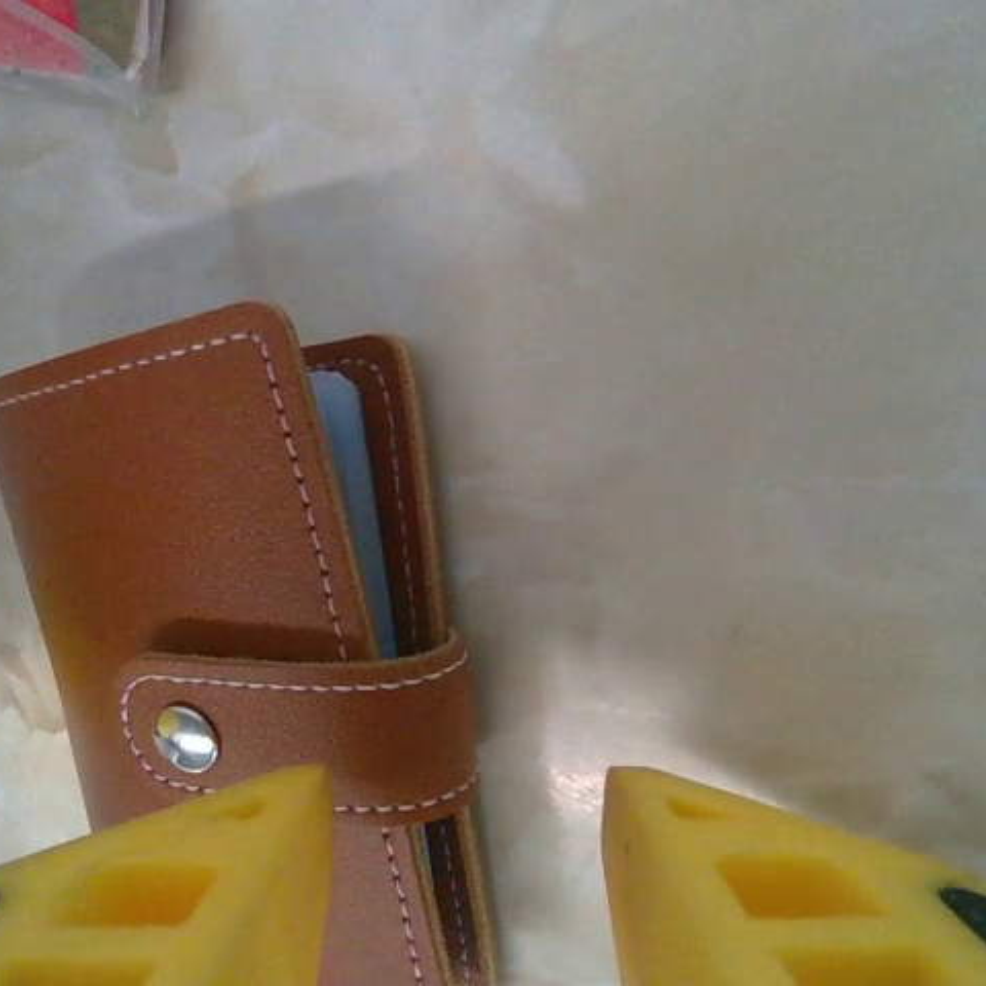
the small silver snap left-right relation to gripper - Left.
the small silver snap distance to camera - 10.4 centimeters.
